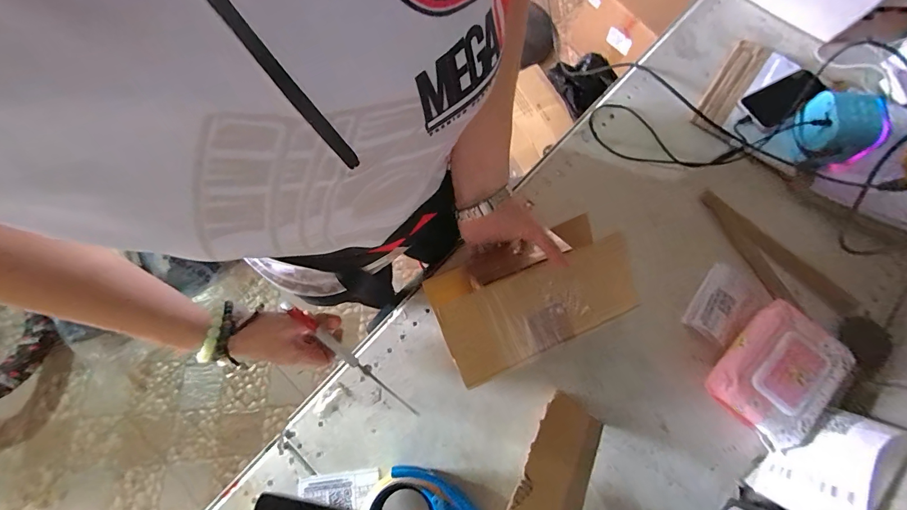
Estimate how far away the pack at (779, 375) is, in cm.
50.5
